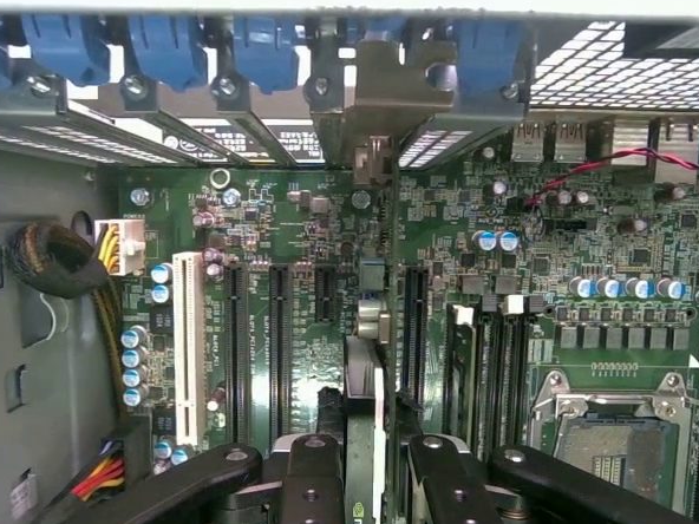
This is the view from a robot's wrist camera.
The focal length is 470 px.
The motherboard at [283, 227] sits 21.2 cm from the camera.
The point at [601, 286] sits 21.3 cm from the camera.
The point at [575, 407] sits 21.7 cm from the camera.
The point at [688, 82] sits 13.8 cm from the camera.
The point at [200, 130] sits 12.9 cm from the camera.
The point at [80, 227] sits 19.4 cm from the camera.
